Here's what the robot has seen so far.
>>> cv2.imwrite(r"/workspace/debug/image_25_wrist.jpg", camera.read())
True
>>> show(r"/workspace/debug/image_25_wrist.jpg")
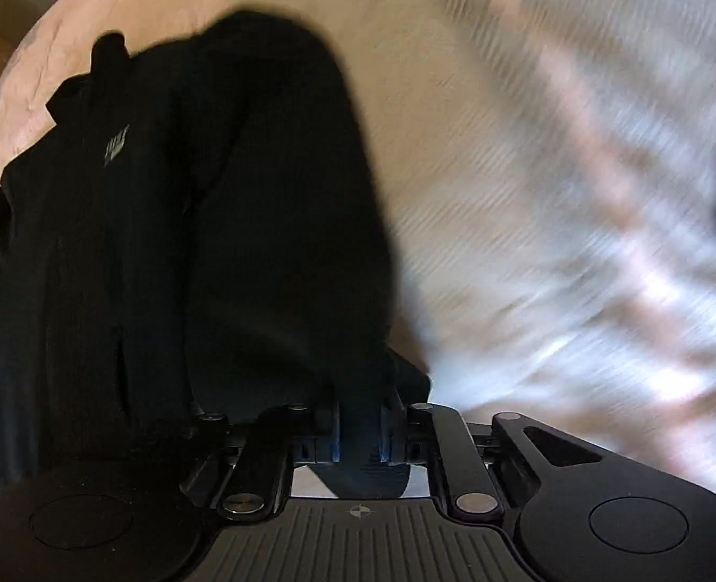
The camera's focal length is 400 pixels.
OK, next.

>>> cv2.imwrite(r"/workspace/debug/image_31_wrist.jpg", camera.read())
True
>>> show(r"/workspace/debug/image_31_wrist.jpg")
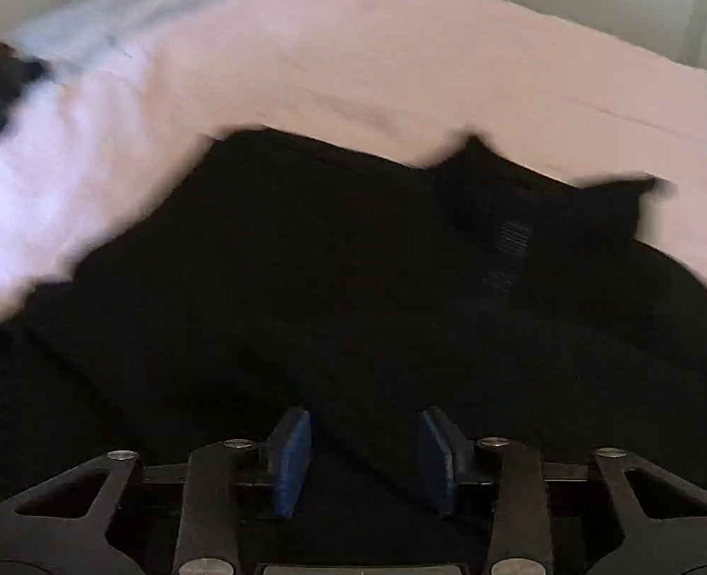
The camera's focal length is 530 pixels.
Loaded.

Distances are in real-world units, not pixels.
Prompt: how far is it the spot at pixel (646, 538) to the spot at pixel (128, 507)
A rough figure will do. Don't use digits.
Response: Eight centimetres

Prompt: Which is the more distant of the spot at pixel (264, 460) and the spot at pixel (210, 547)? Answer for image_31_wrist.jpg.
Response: The spot at pixel (264, 460)

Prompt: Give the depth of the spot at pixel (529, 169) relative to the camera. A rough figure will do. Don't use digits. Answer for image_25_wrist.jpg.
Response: Twenty-two centimetres

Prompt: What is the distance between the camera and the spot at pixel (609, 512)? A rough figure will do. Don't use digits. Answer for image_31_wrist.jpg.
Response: Seven centimetres

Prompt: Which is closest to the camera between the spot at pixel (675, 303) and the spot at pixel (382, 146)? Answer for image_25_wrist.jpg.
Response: The spot at pixel (675, 303)

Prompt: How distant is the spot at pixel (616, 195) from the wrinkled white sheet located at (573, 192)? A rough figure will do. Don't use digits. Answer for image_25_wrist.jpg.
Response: Three centimetres

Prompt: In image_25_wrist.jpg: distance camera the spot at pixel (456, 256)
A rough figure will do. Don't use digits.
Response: Twenty-two centimetres

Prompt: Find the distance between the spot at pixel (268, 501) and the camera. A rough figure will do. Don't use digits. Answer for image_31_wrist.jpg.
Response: Eight centimetres

